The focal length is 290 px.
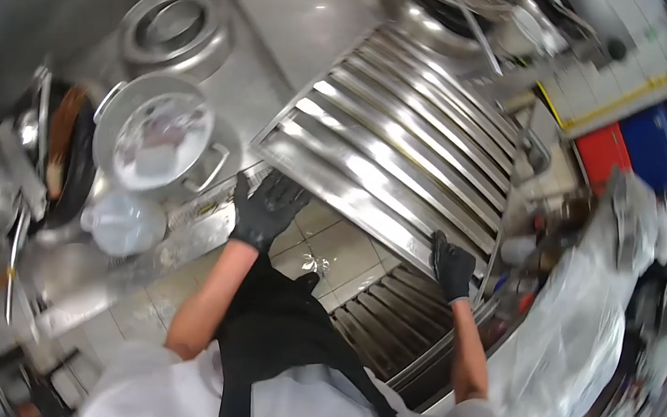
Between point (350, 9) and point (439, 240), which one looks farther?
point (350, 9)

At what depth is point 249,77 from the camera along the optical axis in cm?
74.3

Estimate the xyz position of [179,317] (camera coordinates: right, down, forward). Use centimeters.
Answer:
(-24.2, 17.7, 38.2)

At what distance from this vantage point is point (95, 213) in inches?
15.57

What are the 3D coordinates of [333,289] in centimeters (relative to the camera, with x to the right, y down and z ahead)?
(0.4, 45.0, 154.0)

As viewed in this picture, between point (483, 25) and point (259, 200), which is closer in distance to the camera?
point (259, 200)

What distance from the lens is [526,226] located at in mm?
1691

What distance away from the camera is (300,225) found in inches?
58.22

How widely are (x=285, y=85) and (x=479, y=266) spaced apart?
2.353 ft

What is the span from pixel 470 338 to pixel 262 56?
0.895m

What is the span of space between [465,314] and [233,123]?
74.0 cm

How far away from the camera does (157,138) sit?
0.520 metres

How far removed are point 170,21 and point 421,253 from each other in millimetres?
957

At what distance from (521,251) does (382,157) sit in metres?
1.285

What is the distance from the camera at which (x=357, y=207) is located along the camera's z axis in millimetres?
576

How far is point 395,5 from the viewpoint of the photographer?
85.3 centimetres

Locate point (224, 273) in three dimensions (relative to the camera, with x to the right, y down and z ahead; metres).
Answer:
(-0.173, 0.105, 0.425)

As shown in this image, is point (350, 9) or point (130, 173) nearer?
point (130, 173)

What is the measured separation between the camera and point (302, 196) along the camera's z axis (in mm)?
579

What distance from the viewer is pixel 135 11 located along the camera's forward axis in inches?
21.74

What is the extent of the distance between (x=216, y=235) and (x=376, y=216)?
0.379 metres
